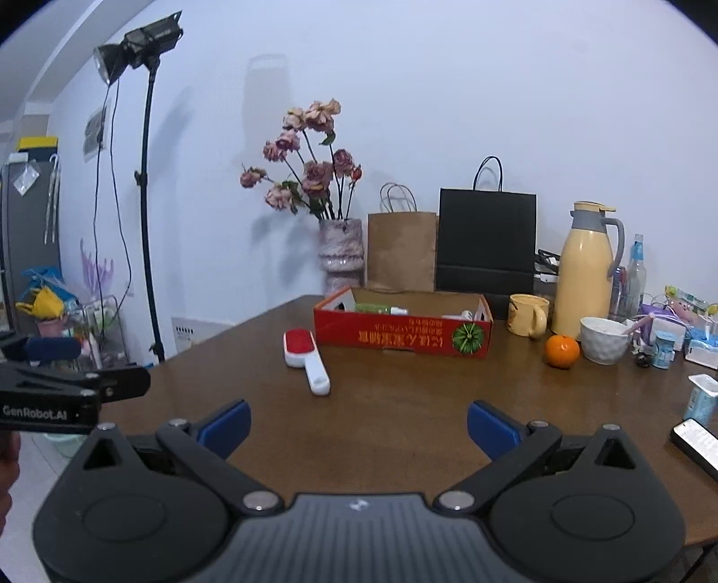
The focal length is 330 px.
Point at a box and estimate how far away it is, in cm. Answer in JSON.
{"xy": [432, 328], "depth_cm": 57.6}
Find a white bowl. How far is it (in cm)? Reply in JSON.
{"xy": [604, 345], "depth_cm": 49.3}
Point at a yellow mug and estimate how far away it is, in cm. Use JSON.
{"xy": [527, 318], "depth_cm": 66.3}
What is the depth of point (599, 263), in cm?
57.0
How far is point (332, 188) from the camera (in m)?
0.940
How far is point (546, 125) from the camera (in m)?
0.711
